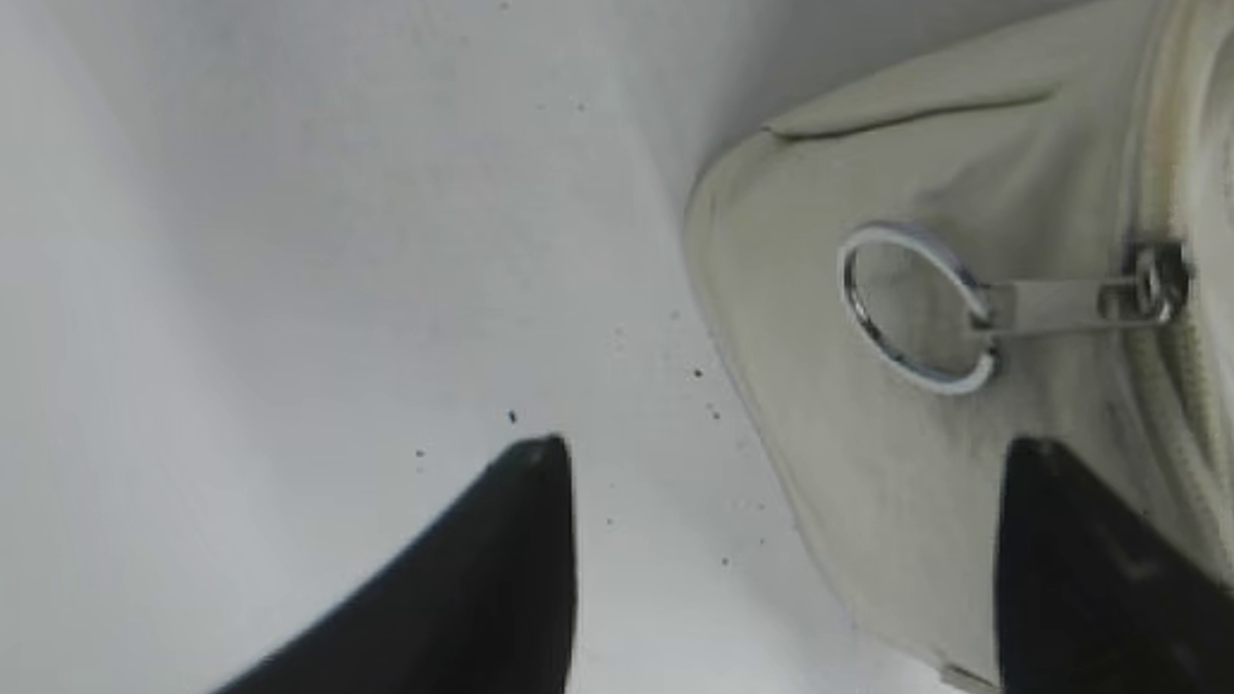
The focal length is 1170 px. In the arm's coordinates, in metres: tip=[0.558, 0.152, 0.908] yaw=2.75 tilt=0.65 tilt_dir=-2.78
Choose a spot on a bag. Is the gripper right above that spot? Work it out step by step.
Bag: at (1098, 228)
Going straight down, the gripper lands at: (445, 413)
Offset right in the image ~ 0.053 m
Offset up in the image ~ 0.035 m
Image right, in the arm's axes = (cos(yaw), sin(yaw)) = (cos(2.75), sin(2.75)) = (-0.924, 0.382)
Image up, in the arm's axes = (-sin(yaw), cos(yaw)) = (-0.382, -0.924)
Move = offset right * image right + offset up * image up = 0.053 * (-0.924, 0.382) + 0.035 * (-0.382, -0.924) = (-0.062, -0.012) m
Goal = tip + move = (0.558, 0.152) + (-0.062, -0.012) = (0.496, 0.140) m
Distance to move = sqrt((-0.062)**2 + (-0.012)**2) = 0.063 m
Lined up (within 0.02 m)? 0.063 >= 0.02, so no
